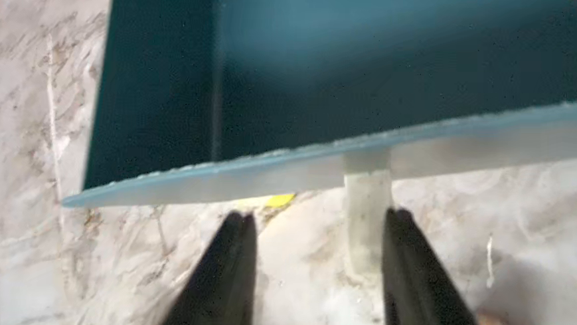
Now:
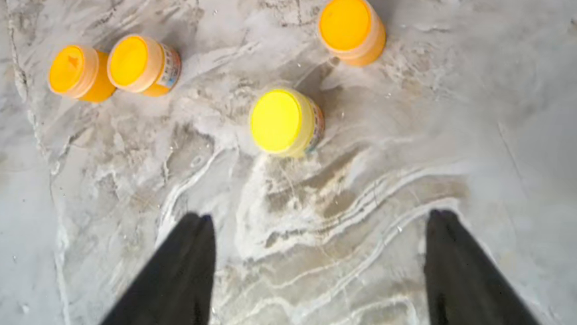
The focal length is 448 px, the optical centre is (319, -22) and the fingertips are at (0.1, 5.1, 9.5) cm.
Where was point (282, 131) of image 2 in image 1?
out of view
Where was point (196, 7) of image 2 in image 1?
[259, 271]
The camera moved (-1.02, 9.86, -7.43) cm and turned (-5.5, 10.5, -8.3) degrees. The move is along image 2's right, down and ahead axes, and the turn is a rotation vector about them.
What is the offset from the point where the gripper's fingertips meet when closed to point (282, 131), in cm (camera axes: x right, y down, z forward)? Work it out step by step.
In image 1: out of view, so can't triangulate
Depth ~ 23.7 cm
Right of the camera ~ -1.9 cm
Down from the camera ~ 7.6 cm
Offset = (right, down, depth) - fingertips = (-1.9, 7.6, 23.7) - (0.1, 5.1, 9.5) = (-2.0, 2.5, 14.2) cm
Would the fingertips close on that exact spot? no
